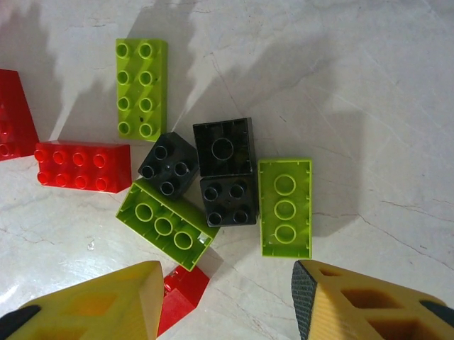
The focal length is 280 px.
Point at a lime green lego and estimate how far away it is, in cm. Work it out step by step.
Pixel: (140, 57)
Opposite edges: (141, 39), (141, 139)
Size in pixels = 139 - 39 = 100 px
True size ≈ 6.2 cm
Depth = focal length * true size / size in pixels = 280 * 6.2 / 100 = 17.4 cm
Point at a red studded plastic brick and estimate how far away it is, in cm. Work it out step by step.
Pixel: (95, 166)
Opposite edges: (39, 164), (130, 169)
Size in pixels = sqrt((130 - 39)^2 + (169 - 164)^2) = 91 px
True size ≈ 6.4 cm
Depth = focal length * true size / size in pixels = 280 * 6.4 / 91 = 19.7 cm
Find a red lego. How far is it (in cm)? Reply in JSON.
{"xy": [185, 286], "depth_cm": 18.7}
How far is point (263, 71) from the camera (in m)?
0.168
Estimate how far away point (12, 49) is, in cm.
20.4
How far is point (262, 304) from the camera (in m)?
0.205
